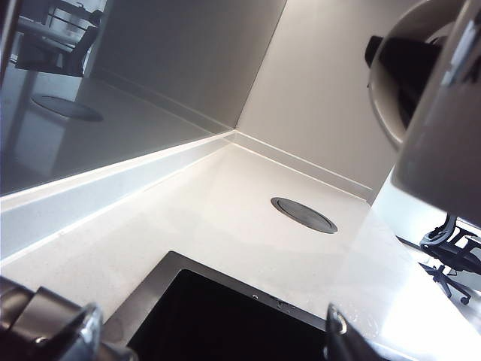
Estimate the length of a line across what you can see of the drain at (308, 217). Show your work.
Actual size: about 16.4 cm
Edge pixels: (271, 198), (336, 231)
Size in the image = sqrt((336 - 271)^2 + (231 - 198)^2) = 73 px
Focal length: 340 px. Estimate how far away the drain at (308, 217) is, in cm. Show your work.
Distance = focal length * actual size / size in the image = 340 * 16.4 / 73 = 76.4 cm
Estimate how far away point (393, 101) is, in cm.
17.4
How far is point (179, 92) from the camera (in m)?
0.59
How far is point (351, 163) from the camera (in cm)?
125.1
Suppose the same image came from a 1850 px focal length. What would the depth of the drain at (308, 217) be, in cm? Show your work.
Distance = focal length * actual size / size in the image = 1850 * 16.4 / 73 = 415.6 cm
